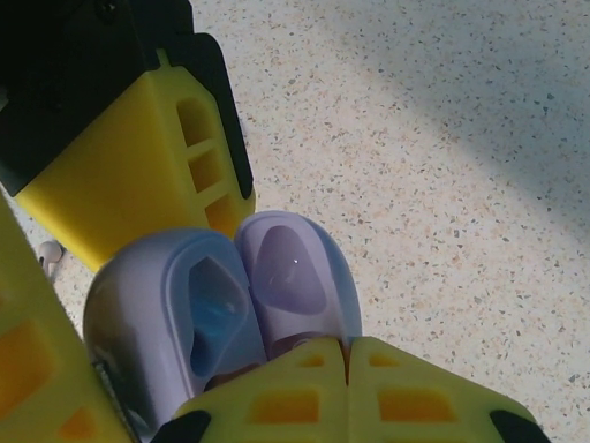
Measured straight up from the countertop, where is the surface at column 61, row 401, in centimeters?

21.3cm

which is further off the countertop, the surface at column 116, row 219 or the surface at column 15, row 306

the surface at column 15, row 306

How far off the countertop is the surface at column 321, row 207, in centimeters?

0.0cm

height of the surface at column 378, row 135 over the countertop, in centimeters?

0.0cm

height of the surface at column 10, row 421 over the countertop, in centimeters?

21.9cm

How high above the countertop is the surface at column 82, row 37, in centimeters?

20.6cm

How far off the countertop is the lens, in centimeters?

27.6cm

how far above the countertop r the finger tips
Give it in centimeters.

17.8cm

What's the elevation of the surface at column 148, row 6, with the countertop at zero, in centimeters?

20.3cm

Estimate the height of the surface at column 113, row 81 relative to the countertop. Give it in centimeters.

20.3cm

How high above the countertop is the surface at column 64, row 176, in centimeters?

19.3cm

